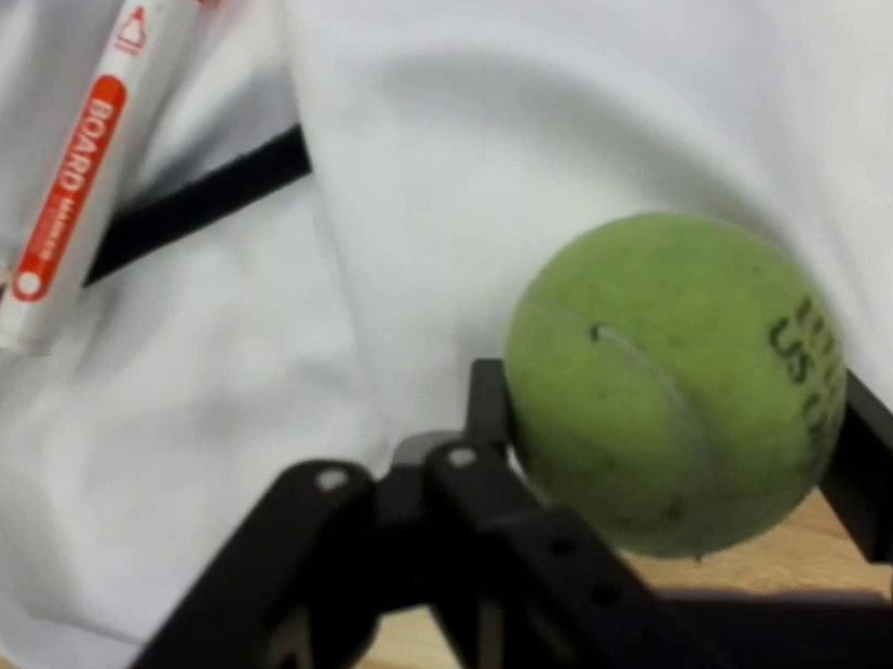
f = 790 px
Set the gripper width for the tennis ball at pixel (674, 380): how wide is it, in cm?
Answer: ~5.7 cm
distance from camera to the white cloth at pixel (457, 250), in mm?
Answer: ~191 mm
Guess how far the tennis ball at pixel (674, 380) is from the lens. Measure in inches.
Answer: ~4.7 in
